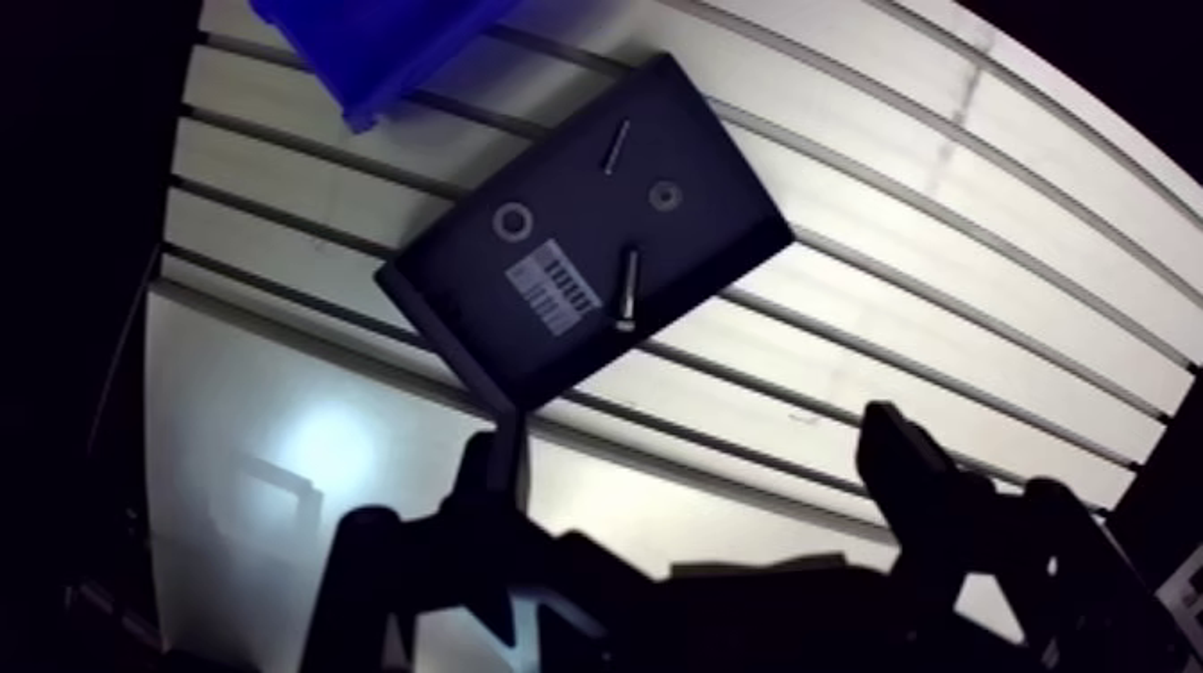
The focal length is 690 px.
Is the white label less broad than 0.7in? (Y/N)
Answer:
N
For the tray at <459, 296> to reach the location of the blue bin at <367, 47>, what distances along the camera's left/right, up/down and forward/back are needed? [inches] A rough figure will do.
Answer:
left 2, up 6, back 2
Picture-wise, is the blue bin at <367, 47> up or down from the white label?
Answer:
up
